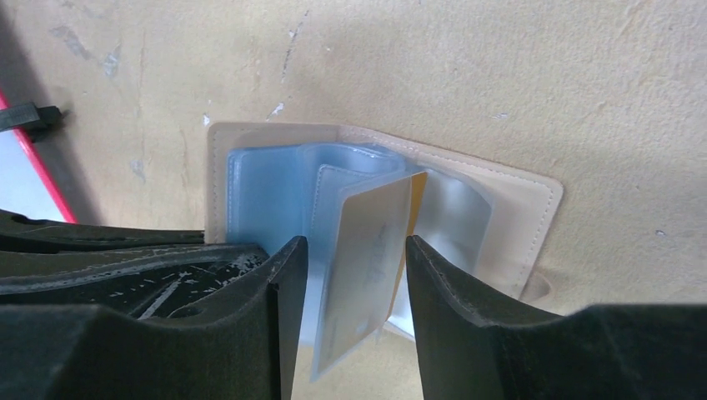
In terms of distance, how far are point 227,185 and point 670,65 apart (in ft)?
0.511

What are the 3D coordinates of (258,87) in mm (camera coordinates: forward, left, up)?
(187, 53, 62)

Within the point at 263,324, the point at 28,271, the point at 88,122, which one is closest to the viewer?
the point at 263,324

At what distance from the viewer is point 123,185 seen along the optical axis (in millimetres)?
270

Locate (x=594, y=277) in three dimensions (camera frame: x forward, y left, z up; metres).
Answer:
(0.145, -0.095, -0.029)

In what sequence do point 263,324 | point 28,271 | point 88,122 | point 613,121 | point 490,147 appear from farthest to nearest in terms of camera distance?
point 88,122
point 490,147
point 613,121
point 28,271
point 263,324

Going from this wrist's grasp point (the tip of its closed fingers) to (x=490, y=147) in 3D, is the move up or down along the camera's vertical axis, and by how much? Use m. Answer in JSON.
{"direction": "up", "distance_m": 0.039}

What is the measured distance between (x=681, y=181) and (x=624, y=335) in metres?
0.126

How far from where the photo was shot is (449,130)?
5.97 inches

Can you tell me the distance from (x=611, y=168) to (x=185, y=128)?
0.221m

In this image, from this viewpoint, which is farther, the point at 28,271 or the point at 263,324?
the point at 28,271

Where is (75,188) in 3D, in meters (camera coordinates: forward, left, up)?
(0.303, 0.242, 0.015)

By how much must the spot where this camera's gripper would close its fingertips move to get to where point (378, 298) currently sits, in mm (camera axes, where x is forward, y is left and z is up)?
(20, -10, -28)

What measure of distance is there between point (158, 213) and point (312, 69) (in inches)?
6.67

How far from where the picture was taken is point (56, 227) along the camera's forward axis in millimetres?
125

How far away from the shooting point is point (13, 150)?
0.878ft

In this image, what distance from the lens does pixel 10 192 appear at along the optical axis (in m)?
0.273

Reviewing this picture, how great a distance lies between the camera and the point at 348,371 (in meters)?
0.229

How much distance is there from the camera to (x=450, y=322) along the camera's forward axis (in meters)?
0.077

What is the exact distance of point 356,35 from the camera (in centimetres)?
15.6

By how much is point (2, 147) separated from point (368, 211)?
301mm

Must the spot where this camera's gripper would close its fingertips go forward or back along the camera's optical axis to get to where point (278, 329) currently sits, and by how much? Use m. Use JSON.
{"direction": "back", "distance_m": 0.056}

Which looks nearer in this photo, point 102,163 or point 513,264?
point 513,264

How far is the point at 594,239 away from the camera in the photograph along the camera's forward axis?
5.54 inches

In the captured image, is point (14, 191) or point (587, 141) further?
point (14, 191)

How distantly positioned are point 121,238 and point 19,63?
26.1cm

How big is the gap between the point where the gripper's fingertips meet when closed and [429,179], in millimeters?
44
